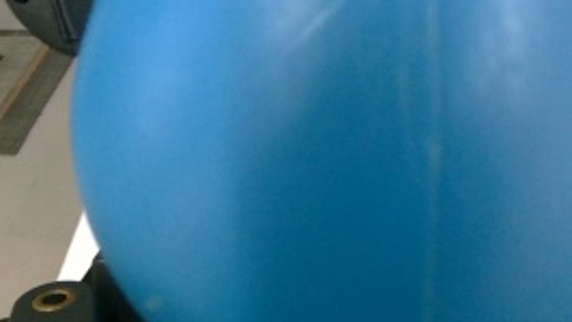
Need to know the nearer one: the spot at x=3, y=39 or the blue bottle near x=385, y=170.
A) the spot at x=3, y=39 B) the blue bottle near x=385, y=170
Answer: B)
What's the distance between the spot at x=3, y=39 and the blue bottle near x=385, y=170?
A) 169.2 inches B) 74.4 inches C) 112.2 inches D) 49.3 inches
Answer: B)
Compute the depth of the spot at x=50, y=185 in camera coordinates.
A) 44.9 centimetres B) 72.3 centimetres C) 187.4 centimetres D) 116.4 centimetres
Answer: D)
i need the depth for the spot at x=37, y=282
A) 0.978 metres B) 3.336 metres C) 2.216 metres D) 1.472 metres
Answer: A)
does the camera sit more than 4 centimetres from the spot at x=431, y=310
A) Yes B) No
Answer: A)
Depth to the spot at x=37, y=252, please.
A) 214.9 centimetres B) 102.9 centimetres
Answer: B)
